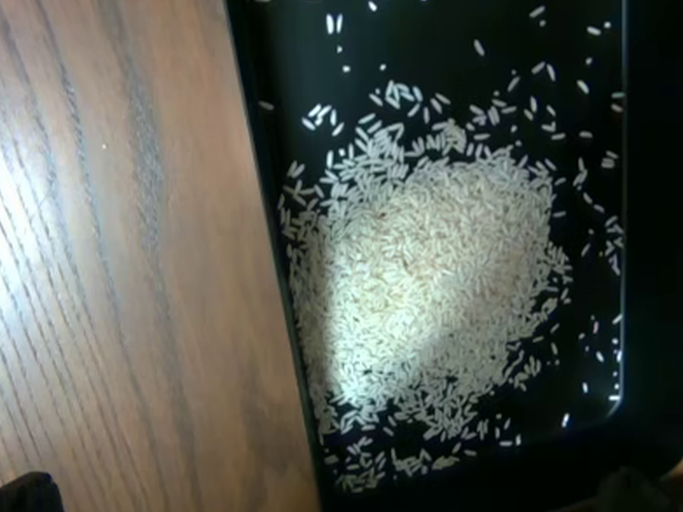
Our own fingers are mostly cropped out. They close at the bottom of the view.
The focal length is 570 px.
| the rice at pixel (437,282) range from camera | 26.1 centimetres |
| left or right from the gripper to the rice at pixel (437,282) | right |
